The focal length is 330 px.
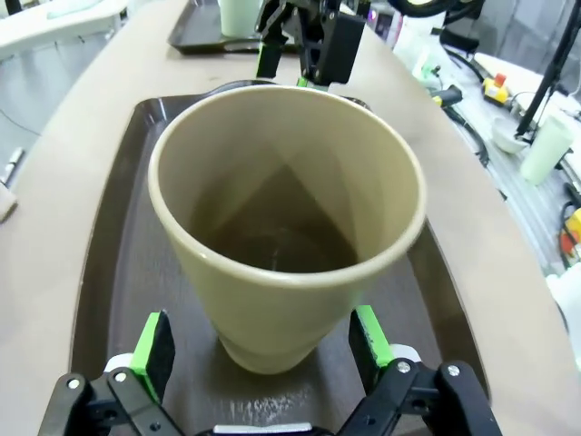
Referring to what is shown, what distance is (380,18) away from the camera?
8.591 feet

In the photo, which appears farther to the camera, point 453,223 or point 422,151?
point 422,151

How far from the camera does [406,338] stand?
23.4cm

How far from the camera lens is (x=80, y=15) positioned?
77.1 cm

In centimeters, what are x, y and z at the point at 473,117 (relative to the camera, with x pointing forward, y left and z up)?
(76.6, -51.9, 29.4)

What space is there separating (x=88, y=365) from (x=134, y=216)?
5.55 inches

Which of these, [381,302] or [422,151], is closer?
[381,302]

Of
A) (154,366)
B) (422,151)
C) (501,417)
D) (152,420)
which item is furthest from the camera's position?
(422,151)

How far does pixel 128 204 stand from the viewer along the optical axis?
287 mm

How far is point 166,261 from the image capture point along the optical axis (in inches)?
10.08

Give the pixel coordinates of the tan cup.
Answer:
(285, 218)

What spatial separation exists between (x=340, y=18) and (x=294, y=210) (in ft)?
0.533

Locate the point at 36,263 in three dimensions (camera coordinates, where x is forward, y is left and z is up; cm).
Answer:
(24.1, 22.6, -3.6)

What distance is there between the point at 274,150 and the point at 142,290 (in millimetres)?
173

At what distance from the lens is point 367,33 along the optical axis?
662 millimetres

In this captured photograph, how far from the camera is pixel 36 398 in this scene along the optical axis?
0.565ft

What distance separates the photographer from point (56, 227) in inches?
10.52

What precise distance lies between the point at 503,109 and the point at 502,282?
855mm
